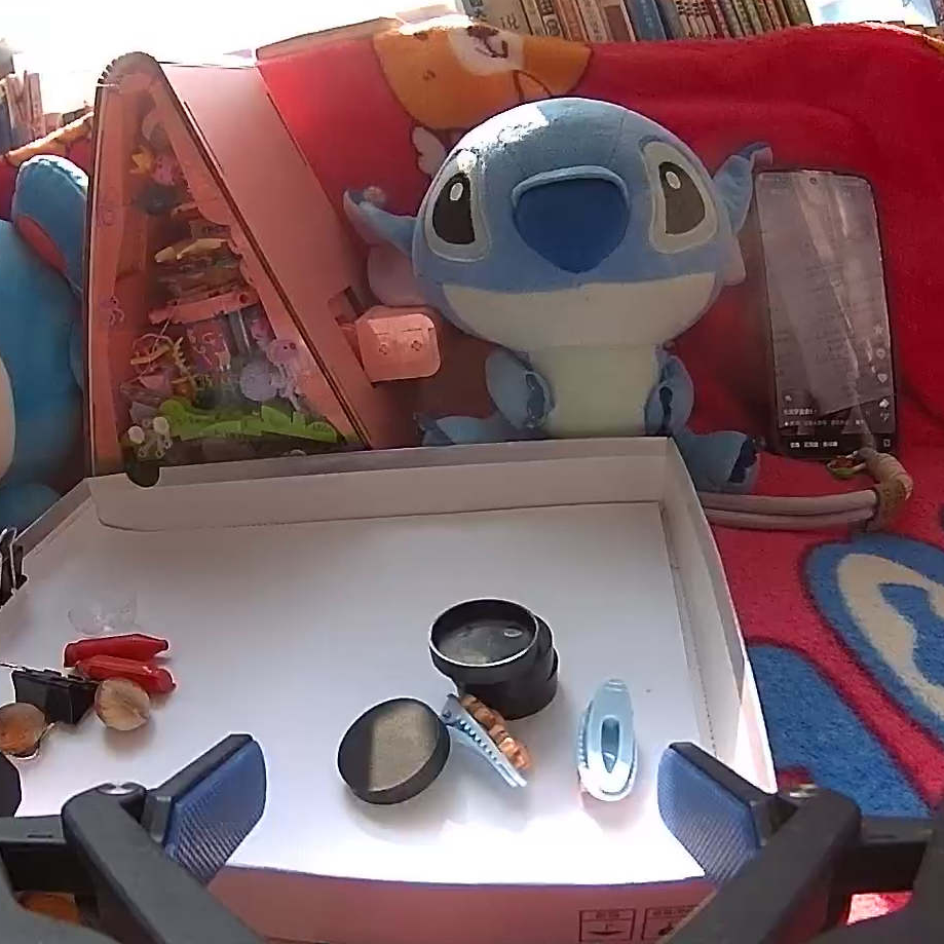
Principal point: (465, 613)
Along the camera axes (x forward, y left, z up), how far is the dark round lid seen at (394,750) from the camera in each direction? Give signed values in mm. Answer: [213, 21, -53]
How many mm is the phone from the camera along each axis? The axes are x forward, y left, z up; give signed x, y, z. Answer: [361, -187, 172]
